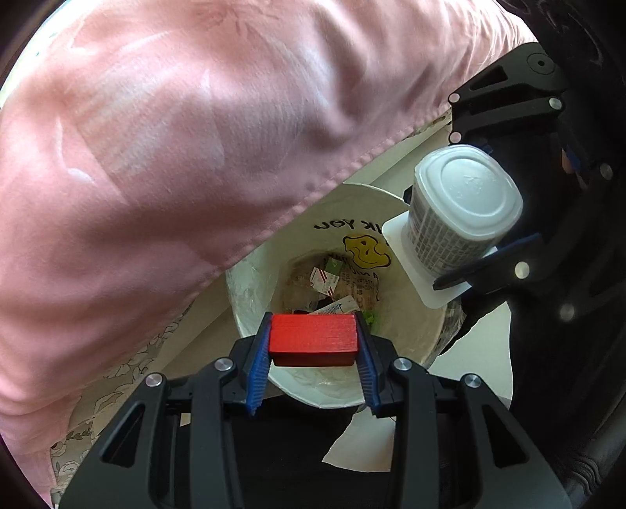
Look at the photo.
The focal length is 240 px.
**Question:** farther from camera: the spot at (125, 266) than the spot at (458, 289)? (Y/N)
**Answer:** N.

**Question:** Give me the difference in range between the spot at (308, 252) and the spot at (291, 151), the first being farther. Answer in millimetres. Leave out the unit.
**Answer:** 341

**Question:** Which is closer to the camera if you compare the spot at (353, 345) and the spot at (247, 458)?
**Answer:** spot at (353, 345)

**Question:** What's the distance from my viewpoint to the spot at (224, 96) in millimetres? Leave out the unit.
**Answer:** 64

